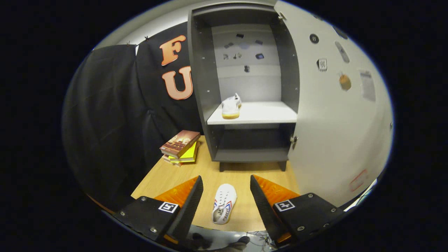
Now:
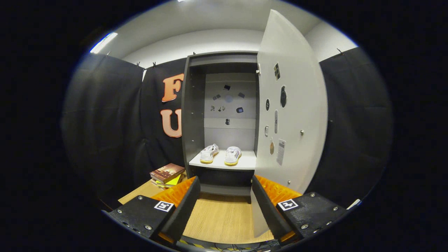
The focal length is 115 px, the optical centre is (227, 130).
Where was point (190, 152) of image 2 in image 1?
[207, 109]
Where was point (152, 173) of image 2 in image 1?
[162, 148]
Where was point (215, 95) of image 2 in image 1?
[226, 44]
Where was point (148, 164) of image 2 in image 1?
[158, 137]
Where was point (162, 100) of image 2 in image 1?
[162, 64]
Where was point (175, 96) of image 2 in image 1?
[176, 56]
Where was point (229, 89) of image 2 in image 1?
[242, 37]
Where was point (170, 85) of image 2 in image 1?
[168, 48]
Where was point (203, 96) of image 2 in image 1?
[212, 46]
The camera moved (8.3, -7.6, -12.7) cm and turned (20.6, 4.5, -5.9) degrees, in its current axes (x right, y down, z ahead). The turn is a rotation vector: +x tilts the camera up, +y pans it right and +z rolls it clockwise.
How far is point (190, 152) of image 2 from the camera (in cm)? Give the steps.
Same point in image 1: (207, 109)
Lens distortion: small
Without the rotation = (207, 109) rotated by (-20.6, -4.5, 5.9) degrees = (198, 148)
Parallax in x = 198 - 190 = 8 px, too small to triangulate
Depth by eye ≈ 55.4 cm
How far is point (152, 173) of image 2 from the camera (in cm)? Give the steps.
Same point in image 1: (162, 148)
Lens distortion: too large to triangulate
Depth by eye ≈ 65.1 cm
